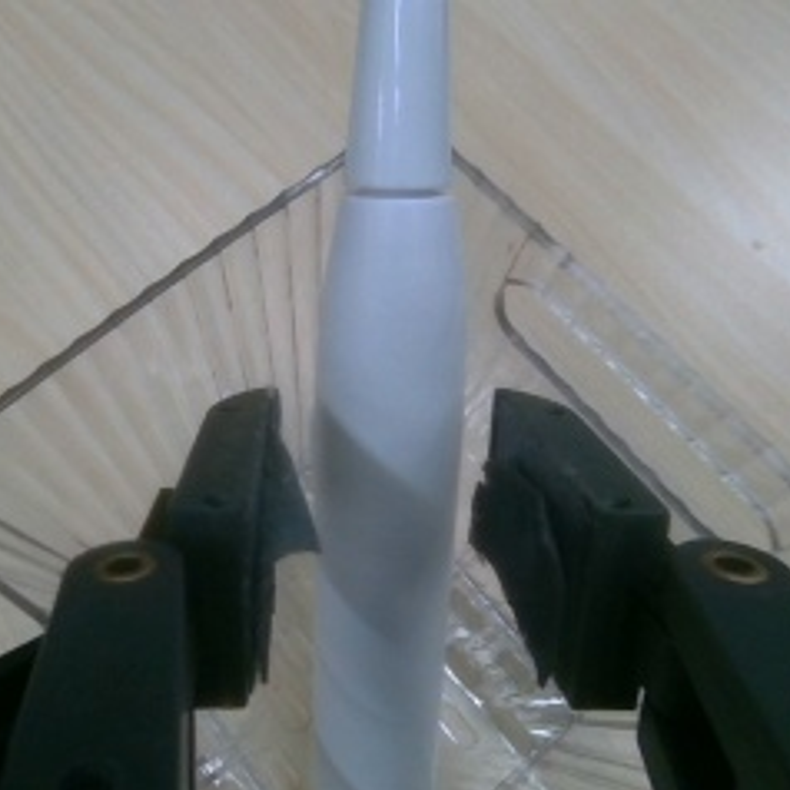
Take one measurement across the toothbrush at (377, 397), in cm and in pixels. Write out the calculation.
Real span ≈ 1.7 cm
Edge pixels: (321, 396), (464, 400)
Apparent span = √((464 − 321)² + (400 − 396)²) = 143 px
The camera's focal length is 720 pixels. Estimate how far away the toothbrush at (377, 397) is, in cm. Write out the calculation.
Depth = focal length × real span / apparent span = 720 × 1.7 / 143 = 8.6 cm
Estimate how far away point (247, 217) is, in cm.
24.1
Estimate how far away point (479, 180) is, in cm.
24.7
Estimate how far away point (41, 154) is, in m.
0.251
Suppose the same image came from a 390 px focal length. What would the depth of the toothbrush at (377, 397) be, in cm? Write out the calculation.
Depth = focal length × real span / apparent span = 390 × 1.7 / 143 = 4.6 cm
